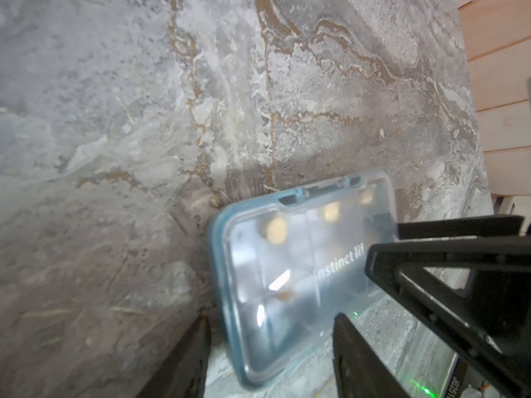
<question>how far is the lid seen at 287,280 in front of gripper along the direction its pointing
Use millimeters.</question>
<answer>About 18mm.</answer>
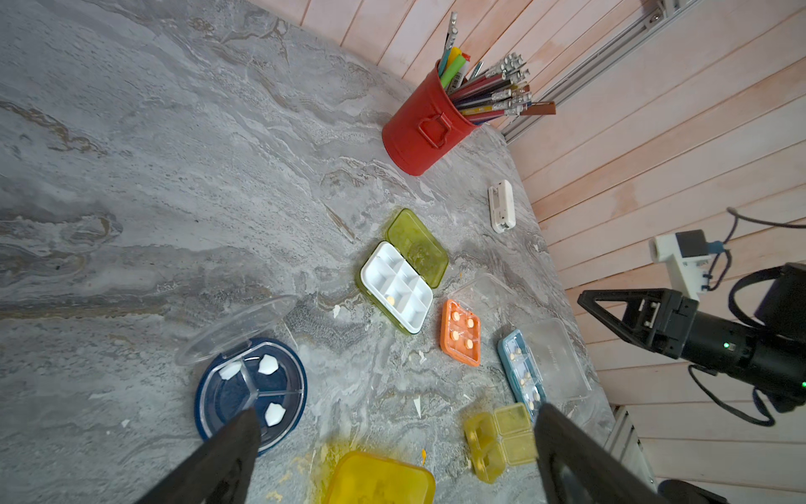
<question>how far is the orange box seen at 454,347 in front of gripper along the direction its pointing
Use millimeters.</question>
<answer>About 206mm.</answer>
